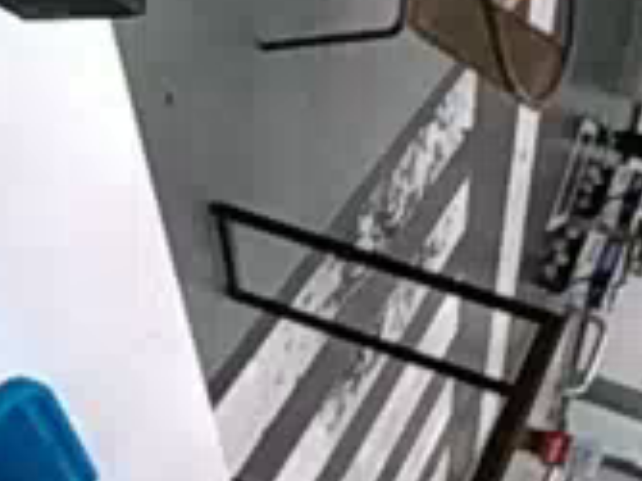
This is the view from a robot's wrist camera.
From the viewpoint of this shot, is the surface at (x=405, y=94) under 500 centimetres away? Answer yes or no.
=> Yes.
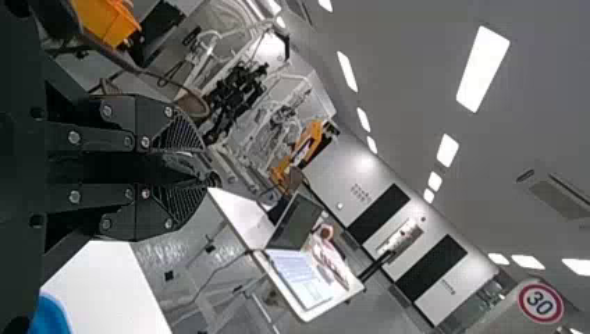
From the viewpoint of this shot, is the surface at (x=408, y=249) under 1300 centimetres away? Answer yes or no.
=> Yes.
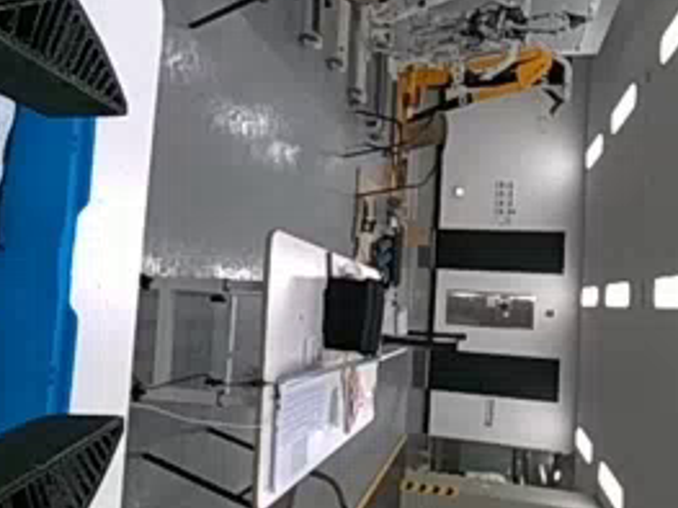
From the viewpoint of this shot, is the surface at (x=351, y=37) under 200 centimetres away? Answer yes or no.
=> No.
